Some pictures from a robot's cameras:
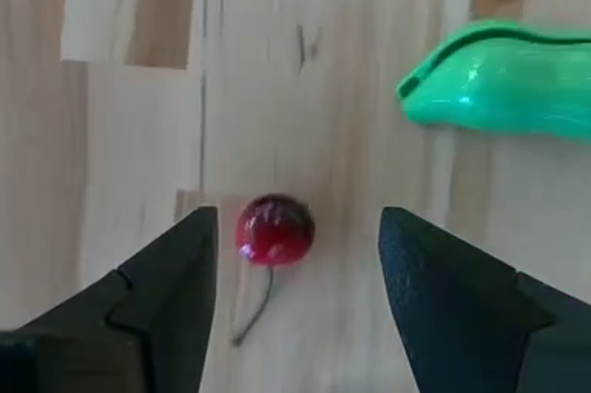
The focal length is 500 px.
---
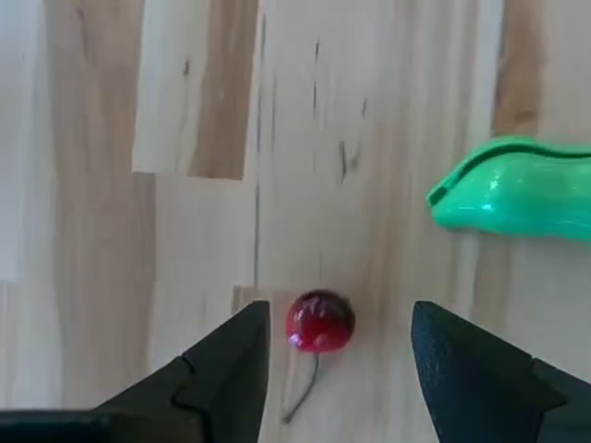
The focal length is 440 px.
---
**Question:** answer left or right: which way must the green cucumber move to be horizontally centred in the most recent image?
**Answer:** left

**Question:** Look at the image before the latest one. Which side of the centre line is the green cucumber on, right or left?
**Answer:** right

